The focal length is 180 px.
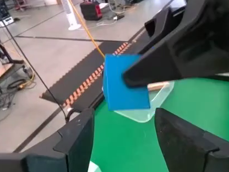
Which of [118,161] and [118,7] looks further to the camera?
[118,7]

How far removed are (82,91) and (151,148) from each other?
178.1cm

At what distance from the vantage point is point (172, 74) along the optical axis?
118mm

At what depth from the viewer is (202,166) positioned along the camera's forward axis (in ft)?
0.206

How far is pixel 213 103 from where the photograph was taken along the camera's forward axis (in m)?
0.456

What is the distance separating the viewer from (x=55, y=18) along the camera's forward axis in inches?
200.39

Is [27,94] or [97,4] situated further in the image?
[97,4]

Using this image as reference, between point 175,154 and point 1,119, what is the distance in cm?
242.1

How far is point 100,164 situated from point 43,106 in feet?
6.071

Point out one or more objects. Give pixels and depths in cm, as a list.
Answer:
- block [121, 97]: 12.0 cm

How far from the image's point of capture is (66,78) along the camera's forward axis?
8.016 feet

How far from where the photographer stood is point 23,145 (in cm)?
165.0

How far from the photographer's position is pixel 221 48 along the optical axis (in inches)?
4.61

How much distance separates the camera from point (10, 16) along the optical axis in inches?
203.70

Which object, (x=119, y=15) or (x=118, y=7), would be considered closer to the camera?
(x=119, y=15)

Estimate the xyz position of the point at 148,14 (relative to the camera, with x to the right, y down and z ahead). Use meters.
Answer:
(0.695, -1.471, 3.705)

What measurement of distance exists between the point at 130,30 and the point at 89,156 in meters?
3.338

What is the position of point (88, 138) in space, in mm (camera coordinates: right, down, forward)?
(-12, 25, 85)
